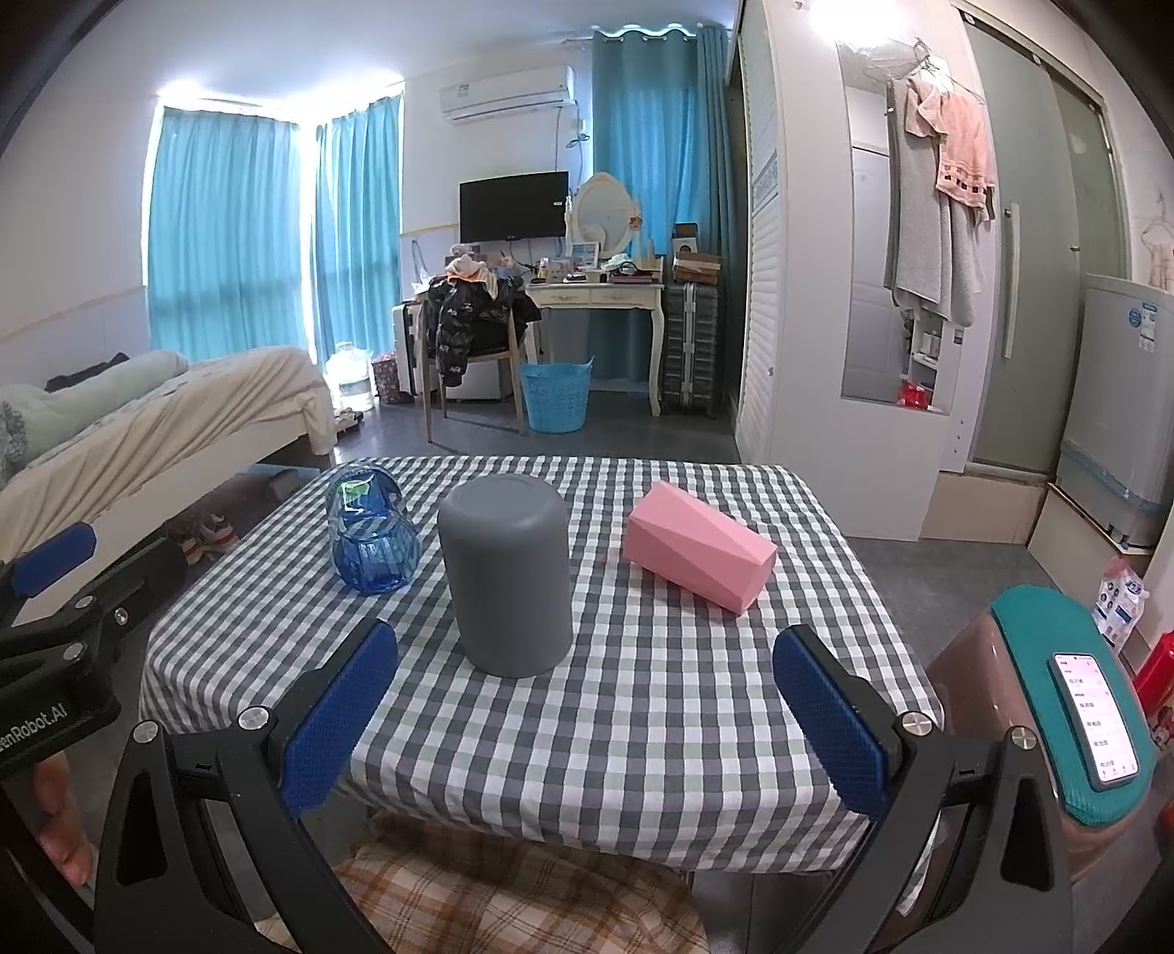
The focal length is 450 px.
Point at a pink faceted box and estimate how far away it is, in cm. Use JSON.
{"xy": [679, 538], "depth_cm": 29.6}
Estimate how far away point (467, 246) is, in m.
2.49
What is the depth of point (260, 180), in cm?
210.6
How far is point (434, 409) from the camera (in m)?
2.62
